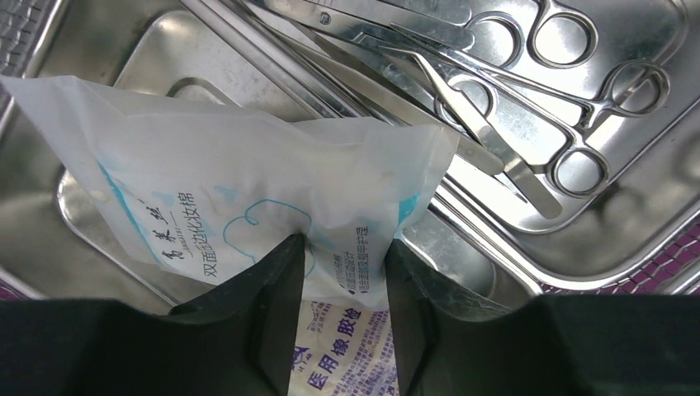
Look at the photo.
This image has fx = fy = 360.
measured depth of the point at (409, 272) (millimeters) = 98
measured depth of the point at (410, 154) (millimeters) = 112
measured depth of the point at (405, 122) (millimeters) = 171
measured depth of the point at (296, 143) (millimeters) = 118
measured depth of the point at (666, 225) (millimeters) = 134
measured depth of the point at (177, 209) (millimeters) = 139
